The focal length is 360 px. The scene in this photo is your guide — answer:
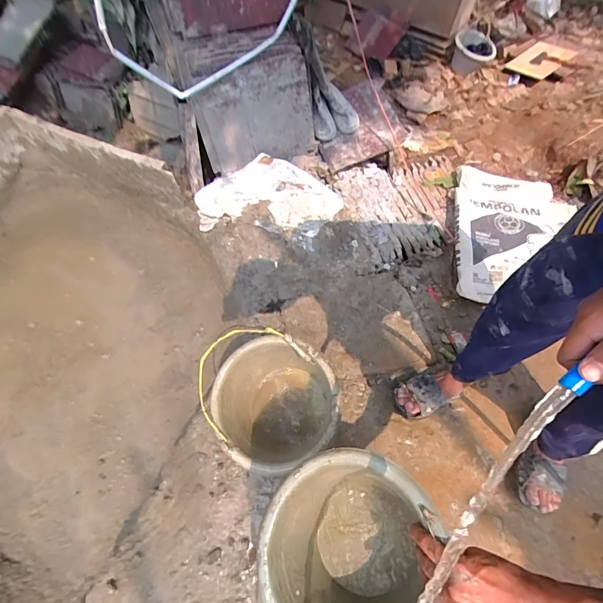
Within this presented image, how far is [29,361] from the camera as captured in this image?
1.274 metres

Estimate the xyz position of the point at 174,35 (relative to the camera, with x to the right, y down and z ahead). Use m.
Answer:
(-0.419, -0.876, 1.179)

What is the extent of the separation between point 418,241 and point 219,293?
747 millimetres

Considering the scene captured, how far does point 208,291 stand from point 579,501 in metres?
1.301

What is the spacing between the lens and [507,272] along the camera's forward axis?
1121 mm

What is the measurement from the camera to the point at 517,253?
3.814 ft

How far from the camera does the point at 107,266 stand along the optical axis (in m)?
1.521

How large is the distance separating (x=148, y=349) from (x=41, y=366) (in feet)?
1.199

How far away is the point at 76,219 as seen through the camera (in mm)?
1629

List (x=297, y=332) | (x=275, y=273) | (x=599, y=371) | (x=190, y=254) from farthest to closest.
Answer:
(x=190, y=254), (x=275, y=273), (x=297, y=332), (x=599, y=371)

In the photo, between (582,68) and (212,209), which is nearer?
(212,209)

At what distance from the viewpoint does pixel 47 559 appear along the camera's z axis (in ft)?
3.296

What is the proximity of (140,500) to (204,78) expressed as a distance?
129.8 centimetres

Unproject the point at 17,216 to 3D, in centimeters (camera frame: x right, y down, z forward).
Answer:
(-123.4, -36.7, 155.5)

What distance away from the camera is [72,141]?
4.491 feet

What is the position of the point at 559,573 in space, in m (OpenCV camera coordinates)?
(0.618, 0.652, 0.860)

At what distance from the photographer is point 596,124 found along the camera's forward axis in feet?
5.594

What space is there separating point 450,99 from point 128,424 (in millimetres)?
2351

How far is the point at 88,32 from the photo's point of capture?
1817 mm

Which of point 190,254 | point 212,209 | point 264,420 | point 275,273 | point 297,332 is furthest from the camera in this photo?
point 190,254

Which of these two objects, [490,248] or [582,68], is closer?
[490,248]

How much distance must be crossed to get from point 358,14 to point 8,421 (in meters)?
2.728
